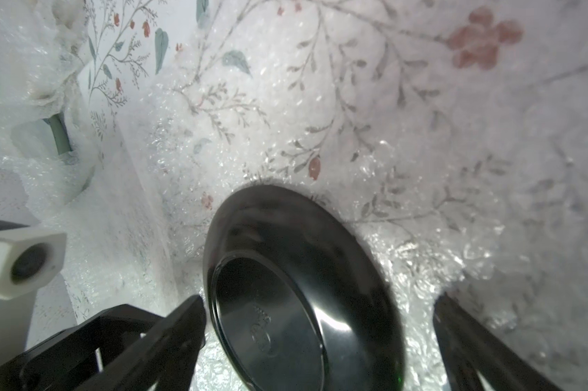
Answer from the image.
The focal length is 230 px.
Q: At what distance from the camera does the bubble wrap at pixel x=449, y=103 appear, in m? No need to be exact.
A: About 0.09 m
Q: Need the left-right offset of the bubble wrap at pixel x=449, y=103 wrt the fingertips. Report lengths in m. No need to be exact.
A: 0.05 m to the right
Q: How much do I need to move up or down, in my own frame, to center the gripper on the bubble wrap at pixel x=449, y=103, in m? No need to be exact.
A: 0.07 m up
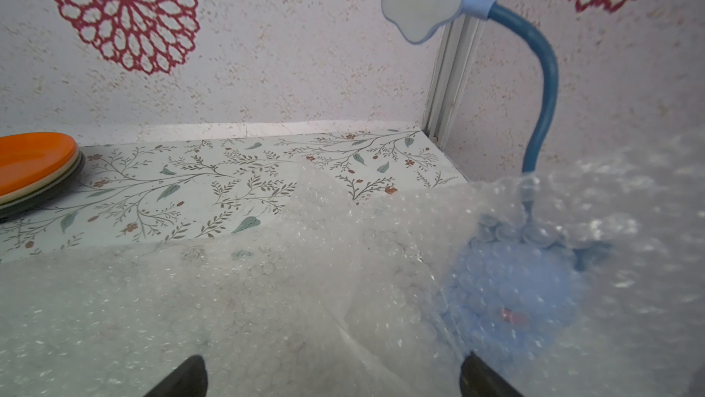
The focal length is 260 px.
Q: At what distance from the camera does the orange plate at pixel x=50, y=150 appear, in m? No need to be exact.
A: About 0.31 m
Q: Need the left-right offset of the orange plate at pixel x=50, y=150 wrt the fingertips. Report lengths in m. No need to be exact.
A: 0.35 m to the left
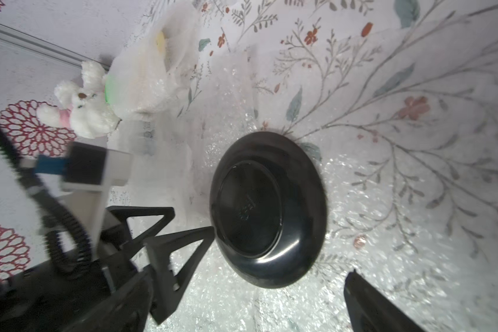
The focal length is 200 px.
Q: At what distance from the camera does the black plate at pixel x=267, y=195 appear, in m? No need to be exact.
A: About 0.19 m
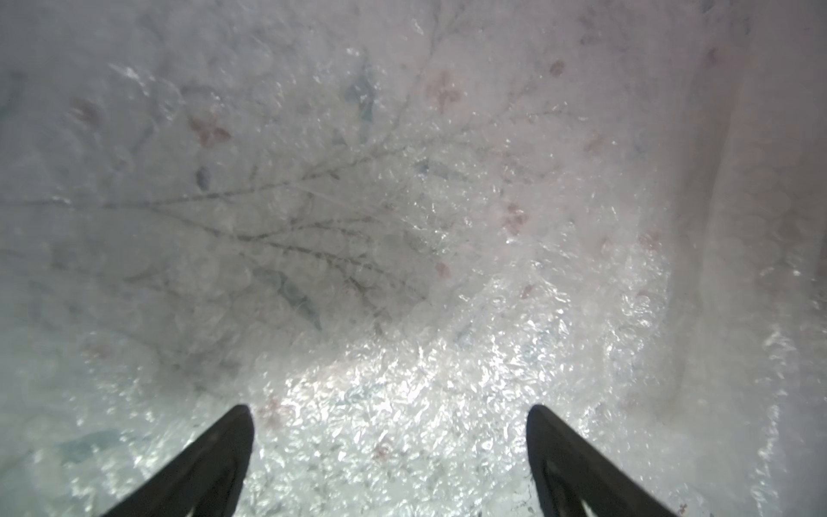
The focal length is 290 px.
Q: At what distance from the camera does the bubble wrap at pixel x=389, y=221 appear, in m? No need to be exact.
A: About 0.12 m
